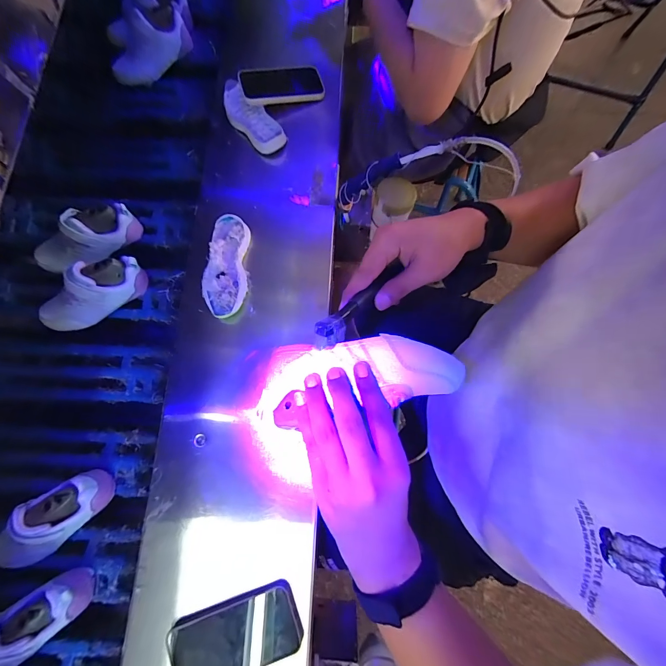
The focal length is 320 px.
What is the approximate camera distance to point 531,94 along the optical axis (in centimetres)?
64.0

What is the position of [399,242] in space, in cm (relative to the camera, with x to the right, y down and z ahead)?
(6.5, -8.8, 31.7)

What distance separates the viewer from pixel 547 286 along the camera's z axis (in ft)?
1.097

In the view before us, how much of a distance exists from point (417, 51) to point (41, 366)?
2.603 feet

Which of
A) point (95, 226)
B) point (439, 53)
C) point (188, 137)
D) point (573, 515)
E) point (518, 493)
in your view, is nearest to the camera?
point (573, 515)

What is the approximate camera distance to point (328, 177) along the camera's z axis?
0.586 m

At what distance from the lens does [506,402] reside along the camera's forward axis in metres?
0.345

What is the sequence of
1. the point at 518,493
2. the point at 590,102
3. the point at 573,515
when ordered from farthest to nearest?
the point at 590,102
the point at 518,493
the point at 573,515

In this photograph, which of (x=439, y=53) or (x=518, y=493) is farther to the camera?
(x=439, y=53)

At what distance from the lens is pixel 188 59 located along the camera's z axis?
0.716 m

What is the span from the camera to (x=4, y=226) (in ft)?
2.044

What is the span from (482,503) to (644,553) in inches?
7.49

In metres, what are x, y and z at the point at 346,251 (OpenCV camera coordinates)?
(0.032, -0.197, 0.782)

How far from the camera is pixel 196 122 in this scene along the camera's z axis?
2.273 ft

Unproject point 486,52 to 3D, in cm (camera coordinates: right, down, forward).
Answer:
(24.3, -44.3, 51.2)

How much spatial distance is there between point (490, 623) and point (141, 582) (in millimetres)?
1215

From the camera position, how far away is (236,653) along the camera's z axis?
1.361ft

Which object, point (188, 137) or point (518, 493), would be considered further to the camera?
point (188, 137)

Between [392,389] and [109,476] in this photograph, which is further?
[109,476]

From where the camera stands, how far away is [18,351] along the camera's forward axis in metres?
0.570

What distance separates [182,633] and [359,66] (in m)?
1.245

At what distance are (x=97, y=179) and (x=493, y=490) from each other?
862 millimetres
